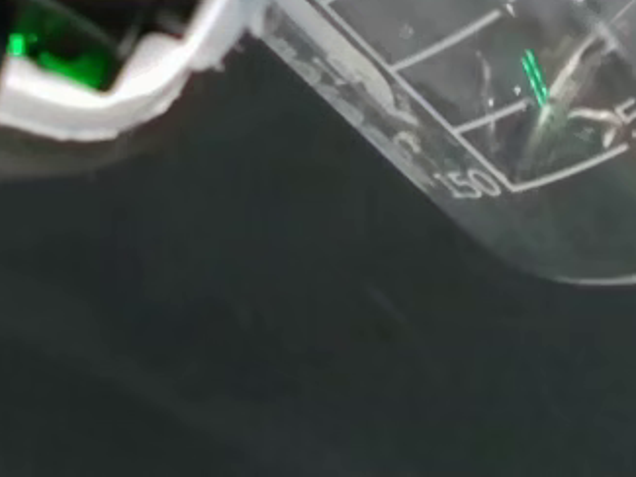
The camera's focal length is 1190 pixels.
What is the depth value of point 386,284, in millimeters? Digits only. 286
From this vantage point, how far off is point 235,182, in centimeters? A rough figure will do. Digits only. 28
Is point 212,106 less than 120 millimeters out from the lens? nope
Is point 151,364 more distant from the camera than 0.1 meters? yep
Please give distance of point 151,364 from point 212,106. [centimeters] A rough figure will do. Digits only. 6
